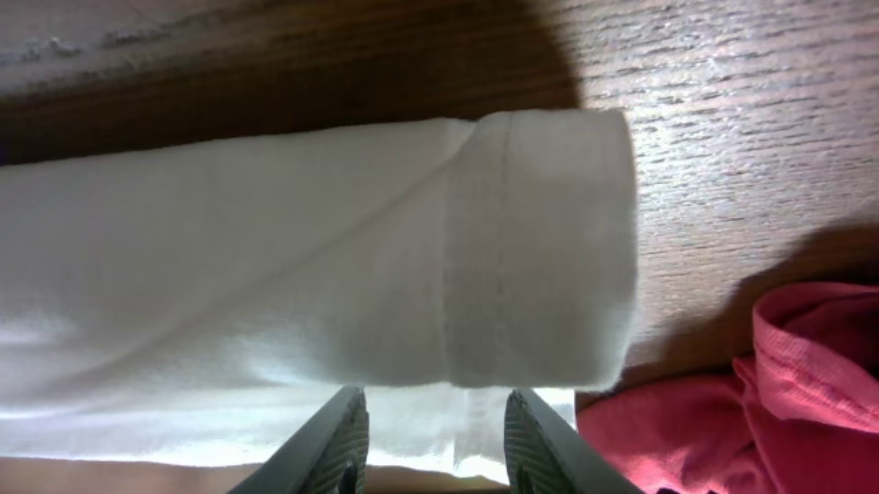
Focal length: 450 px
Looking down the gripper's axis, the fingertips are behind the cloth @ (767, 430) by 26 millimetres.
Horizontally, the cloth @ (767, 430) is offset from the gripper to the right.
